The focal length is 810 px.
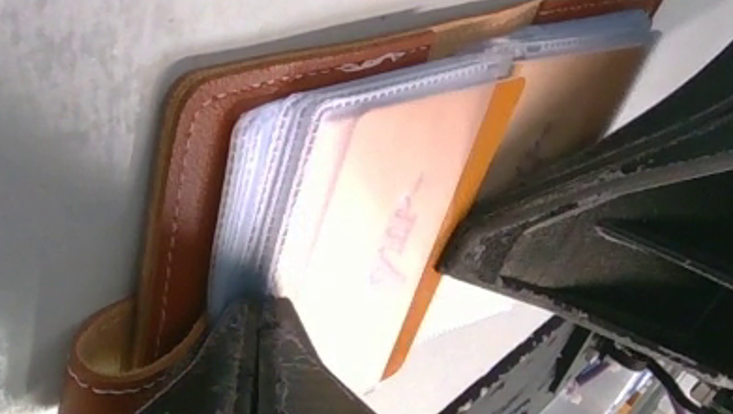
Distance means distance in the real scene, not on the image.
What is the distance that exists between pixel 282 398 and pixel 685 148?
132 mm

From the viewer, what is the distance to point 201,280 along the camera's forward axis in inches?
5.14

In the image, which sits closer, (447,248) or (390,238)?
(390,238)

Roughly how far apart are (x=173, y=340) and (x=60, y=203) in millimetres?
37

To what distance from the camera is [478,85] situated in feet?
0.522

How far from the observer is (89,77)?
0.311ft

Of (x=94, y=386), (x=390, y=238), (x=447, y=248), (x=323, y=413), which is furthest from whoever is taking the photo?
(x=447, y=248)

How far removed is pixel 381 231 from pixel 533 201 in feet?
0.143

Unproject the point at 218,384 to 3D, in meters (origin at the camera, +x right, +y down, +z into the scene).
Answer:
(-0.018, 0.022, 0.097)

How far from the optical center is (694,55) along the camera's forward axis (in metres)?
0.314

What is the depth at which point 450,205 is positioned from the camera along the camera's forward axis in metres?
0.180

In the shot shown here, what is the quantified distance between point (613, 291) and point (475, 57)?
81 mm

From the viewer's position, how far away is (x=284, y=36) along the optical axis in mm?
120

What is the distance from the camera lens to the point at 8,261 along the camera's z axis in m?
0.101

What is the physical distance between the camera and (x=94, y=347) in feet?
0.397

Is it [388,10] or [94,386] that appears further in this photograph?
[388,10]

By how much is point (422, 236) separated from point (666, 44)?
143mm

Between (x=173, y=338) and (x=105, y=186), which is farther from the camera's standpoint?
(x=173, y=338)

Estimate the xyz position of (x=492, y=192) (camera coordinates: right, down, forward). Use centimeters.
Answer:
(2.9, -0.3, 19.5)

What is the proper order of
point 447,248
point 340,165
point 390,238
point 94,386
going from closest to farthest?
point 94,386 → point 340,165 → point 390,238 → point 447,248

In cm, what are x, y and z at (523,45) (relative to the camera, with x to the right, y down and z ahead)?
(3.1, -3.3, 16.9)

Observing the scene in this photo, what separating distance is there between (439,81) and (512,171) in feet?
0.180

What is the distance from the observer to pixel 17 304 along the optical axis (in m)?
0.107
